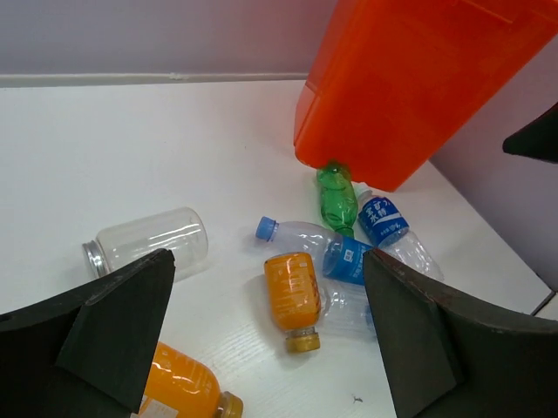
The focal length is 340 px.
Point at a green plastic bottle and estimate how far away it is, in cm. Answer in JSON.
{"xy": [337, 199], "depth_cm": 54.9}
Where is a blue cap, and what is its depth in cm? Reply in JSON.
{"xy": [264, 232], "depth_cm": 46.7}
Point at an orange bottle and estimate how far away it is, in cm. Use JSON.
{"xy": [295, 304], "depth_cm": 39.8}
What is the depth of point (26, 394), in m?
0.067
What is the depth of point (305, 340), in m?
0.396
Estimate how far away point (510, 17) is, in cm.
41.5
